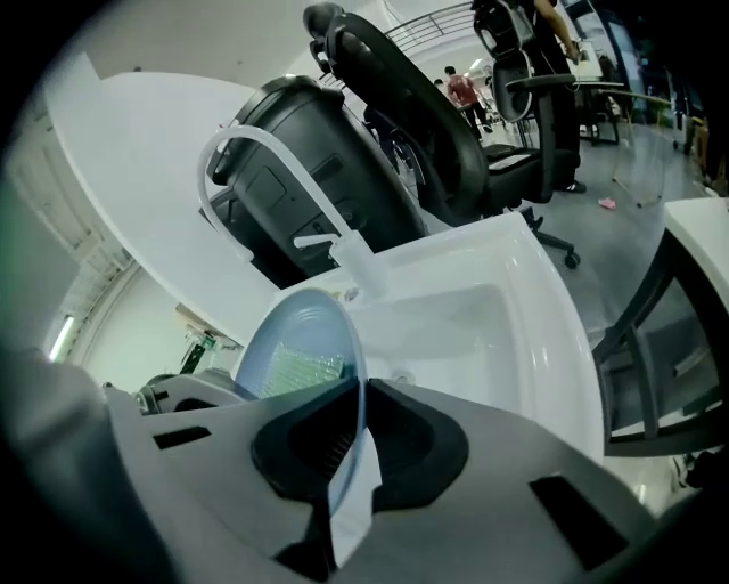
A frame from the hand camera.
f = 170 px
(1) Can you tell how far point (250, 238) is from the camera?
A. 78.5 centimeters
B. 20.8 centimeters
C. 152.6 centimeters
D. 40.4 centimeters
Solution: A. 78.5 centimeters
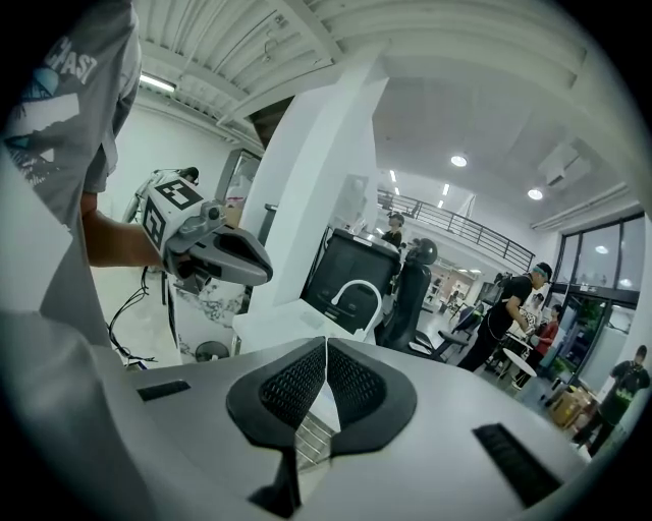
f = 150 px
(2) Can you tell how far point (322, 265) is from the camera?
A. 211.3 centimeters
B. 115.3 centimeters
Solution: B. 115.3 centimeters
